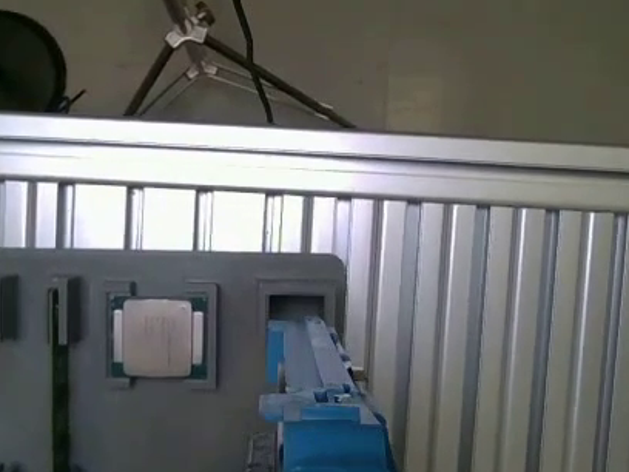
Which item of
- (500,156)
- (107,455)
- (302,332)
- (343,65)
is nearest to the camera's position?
(302,332)

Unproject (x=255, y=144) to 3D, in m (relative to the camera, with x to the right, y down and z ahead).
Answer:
(-0.034, -0.052, 0.351)

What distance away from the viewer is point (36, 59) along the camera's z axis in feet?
3.467

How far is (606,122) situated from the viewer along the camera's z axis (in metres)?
1.225

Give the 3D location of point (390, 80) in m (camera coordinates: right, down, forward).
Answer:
(0.141, -0.291, 1.183)

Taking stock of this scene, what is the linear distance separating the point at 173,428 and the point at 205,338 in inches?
2.16

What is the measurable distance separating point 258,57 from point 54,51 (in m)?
0.368

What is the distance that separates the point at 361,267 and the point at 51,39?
0.952 meters

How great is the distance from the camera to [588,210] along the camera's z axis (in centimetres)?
37.5

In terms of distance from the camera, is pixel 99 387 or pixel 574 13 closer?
pixel 99 387

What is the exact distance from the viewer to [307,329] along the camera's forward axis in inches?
8.91

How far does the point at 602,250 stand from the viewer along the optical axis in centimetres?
37.3

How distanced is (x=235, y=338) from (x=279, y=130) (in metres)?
0.121

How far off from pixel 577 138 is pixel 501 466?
3.268 feet

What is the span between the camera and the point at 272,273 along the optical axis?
0.342 meters

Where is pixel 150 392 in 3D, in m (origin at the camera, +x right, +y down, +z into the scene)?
(-0.092, 0.088, 0.332)

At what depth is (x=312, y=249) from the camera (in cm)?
35.4

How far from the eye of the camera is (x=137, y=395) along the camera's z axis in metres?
0.331

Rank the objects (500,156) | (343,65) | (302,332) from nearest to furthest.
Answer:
(302,332) < (500,156) < (343,65)

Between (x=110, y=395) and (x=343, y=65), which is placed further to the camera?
(x=343, y=65)

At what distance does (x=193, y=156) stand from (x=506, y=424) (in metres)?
0.240

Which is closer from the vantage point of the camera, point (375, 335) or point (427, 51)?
point (375, 335)

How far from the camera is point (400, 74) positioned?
1185 mm
